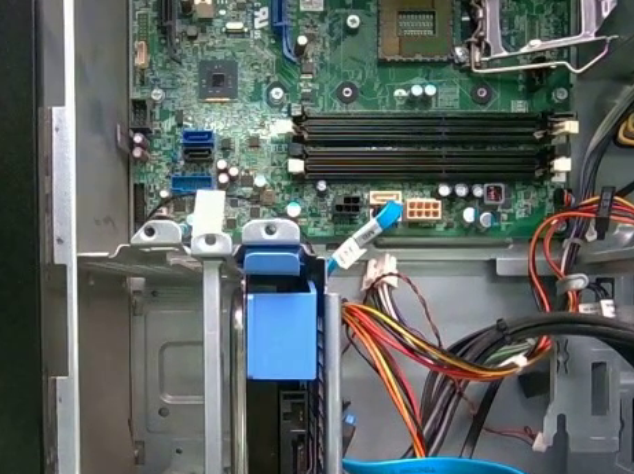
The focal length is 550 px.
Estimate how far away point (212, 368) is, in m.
0.170
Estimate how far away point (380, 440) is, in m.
0.323
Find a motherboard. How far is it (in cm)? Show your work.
Pixel: (315, 98)
Edges: (131, 107), (568, 107)
Span in pixels = 568 - 131 = 437 px
Real span ~ 24.5 cm
Depth = focal length * real span / span in pixels = 550 * 24.5 / 437 = 30.8 cm
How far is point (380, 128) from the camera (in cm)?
29.9
